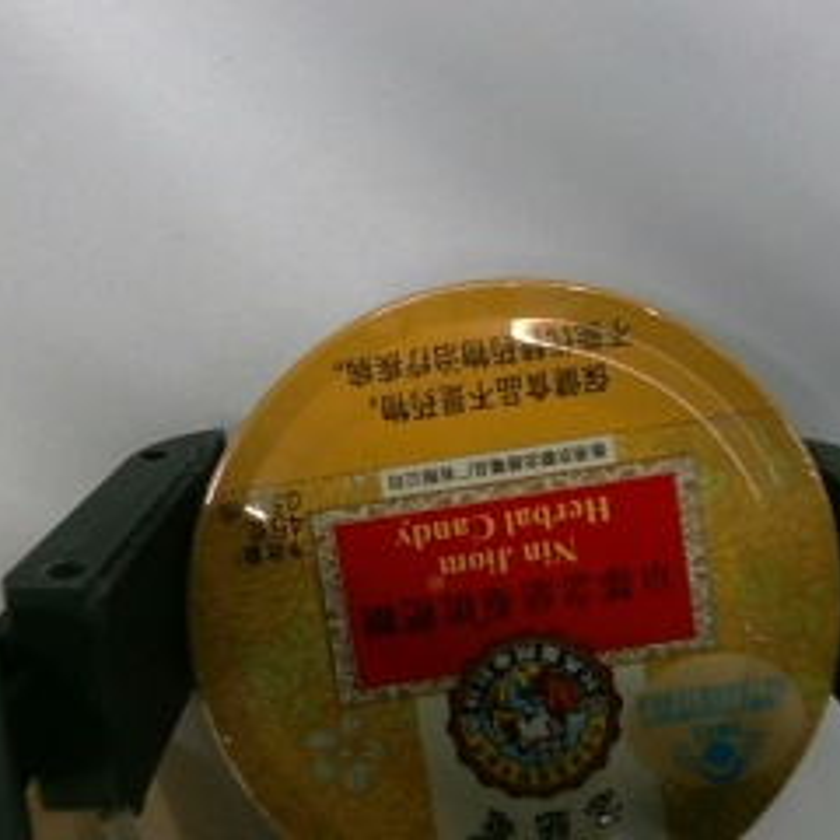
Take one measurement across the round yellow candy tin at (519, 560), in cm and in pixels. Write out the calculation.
True size ≈ 6.4 cm
Edges: (194, 560), (838, 560)
Apparent size = 838 - 194 = 644 px
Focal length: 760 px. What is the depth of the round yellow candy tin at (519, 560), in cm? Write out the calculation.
Depth = focal length * true size / apparent size = 760 * 6.4 / 644 = 7.6 cm
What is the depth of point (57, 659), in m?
0.07
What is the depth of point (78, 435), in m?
0.10
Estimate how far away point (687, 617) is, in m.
0.07
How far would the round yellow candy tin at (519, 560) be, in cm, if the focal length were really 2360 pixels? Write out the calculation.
Depth = focal length * true size / apparent size = 2360 * 6.4 / 644 = 23.5 cm
